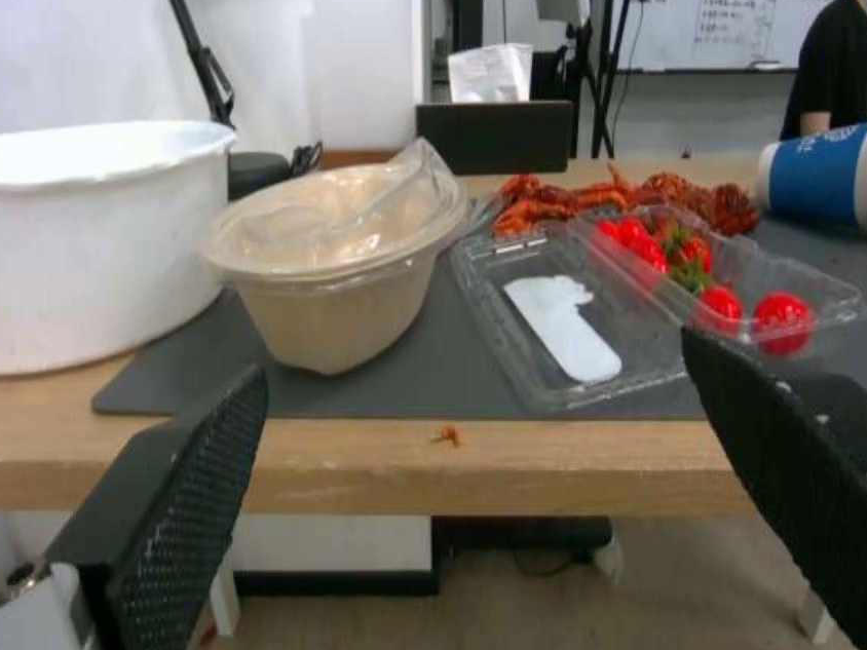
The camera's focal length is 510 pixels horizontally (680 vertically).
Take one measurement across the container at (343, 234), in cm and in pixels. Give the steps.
Real size ~ 12.9 cm
Edges: (304, 175), (407, 328)
Apparent size = sqrt((407 - 304)**2 + (328 - 175)**2) = 184 px
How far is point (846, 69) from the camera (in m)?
1.762
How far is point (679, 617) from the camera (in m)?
1.108
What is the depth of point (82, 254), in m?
0.283
